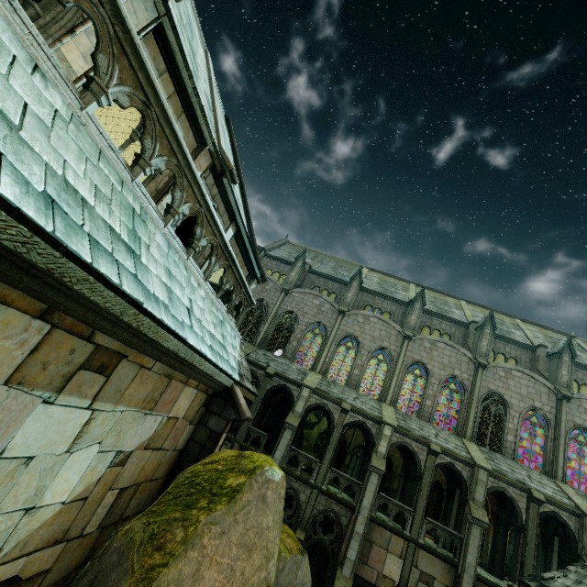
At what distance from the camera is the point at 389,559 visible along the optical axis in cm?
1694

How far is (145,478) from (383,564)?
60.1 ft

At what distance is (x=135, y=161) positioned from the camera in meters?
4.16

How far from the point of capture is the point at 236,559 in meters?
4.07

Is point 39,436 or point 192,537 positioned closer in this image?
point 39,436

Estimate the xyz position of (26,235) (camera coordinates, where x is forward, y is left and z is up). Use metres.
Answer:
(2.11, 1.92, 0.42)

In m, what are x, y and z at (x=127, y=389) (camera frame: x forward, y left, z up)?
(4.20, 2.38, -1.37)

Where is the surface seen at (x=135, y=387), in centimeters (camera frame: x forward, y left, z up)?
(436, 235, -140)

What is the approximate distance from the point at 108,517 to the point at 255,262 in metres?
10.7

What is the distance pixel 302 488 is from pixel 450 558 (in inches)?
356

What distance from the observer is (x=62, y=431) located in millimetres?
3424

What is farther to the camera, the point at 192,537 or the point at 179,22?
the point at 179,22

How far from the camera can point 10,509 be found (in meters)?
3.15

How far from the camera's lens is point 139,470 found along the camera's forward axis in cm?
531

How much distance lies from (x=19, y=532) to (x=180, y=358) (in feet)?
8.33

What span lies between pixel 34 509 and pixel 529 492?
24.7 metres

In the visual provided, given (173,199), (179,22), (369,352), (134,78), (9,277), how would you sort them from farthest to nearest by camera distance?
1. (369,352)
2. (179,22)
3. (173,199)
4. (134,78)
5. (9,277)

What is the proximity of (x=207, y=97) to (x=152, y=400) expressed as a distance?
9541 millimetres

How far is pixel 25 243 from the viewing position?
2119mm

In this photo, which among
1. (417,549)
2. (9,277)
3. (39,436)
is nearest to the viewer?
(9,277)

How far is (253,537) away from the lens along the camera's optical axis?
4395mm

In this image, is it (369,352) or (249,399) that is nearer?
(249,399)

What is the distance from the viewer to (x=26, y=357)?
108 inches
